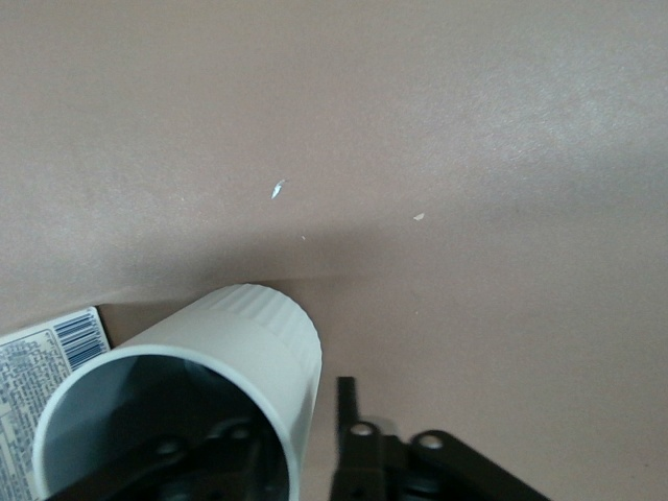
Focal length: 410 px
- What's the depth to the cup seen at (260, 333)? I need it in cm.
- about 15 cm
- What is the depth value of point (615, 74)? I need it in cm.
- about 17 cm
- How far is point (2, 200) to the cup seen at (260, 333)? I need it in cm.
- about 16 cm
- Estimate, in the real 3D scene, the distance from point (375, 360) to point (519, 258). I need it in cm.
- about 8 cm
- How much is the distance from point (42, 332) to point (615, 74)? I need it in cm.
- about 28 cm
- Find the depth of point (283, 71). I need it in cm.
- about 18 cm
- Guess how far point (42, 332) is from the lens. I need it in cm.
- about 19 cm
